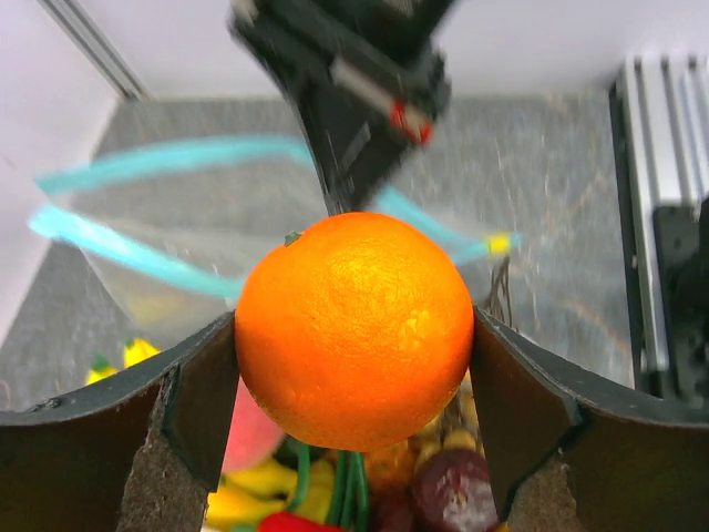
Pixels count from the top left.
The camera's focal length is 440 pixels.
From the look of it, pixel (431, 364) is 4.6 inches from the camera.
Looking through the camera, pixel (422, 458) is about 11.0 inches away.
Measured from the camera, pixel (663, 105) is 20.0 inches away.
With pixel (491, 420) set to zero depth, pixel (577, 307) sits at 12.4 inches.
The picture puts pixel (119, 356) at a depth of 19.4 inches.
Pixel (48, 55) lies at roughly 22.7 inches from the camera.
